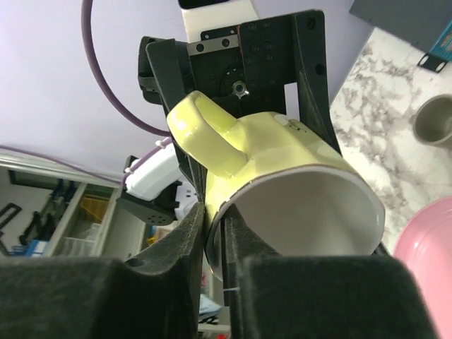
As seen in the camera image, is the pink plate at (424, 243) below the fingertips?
Yes.

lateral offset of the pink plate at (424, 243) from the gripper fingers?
Right by 25.0 cm.

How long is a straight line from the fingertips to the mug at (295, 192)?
Around 5.0 cm.

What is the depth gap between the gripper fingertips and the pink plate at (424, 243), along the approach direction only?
Around 6.8 cm.

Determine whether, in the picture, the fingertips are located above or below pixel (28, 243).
Above.

